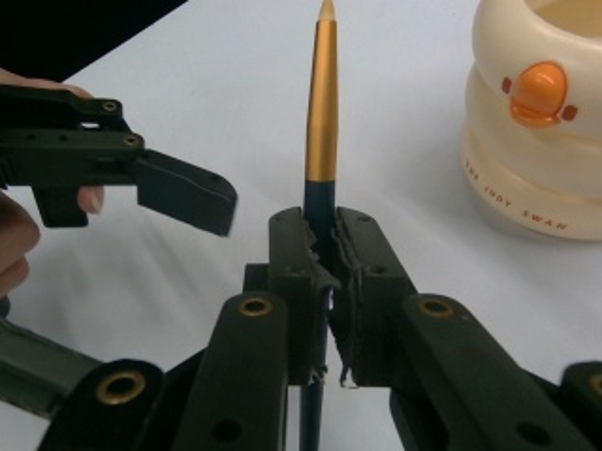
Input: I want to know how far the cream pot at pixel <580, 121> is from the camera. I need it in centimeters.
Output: 13.4cm
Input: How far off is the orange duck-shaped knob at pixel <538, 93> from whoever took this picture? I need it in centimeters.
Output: 13.4cm
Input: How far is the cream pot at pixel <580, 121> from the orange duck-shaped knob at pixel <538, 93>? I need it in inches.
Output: 0.6in
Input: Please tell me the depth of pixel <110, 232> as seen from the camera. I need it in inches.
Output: 10.6in
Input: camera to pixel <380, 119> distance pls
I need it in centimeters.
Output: 26.3cm
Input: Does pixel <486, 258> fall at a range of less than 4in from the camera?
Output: No
